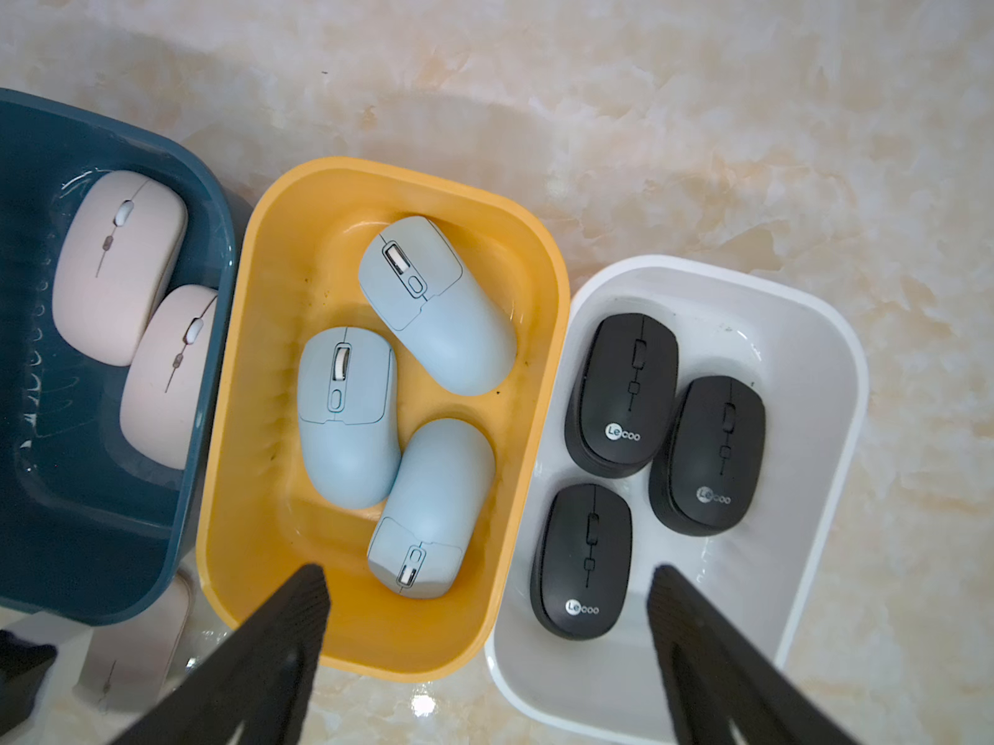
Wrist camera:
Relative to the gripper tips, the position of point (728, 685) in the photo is lower.
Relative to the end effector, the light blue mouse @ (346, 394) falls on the left.
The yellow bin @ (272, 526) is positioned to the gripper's left.
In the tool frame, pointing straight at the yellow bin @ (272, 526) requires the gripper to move down.
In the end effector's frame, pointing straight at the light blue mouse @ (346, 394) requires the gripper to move down.
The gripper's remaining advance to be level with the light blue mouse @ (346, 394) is 143 mm.
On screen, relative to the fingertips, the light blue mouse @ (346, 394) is higher.
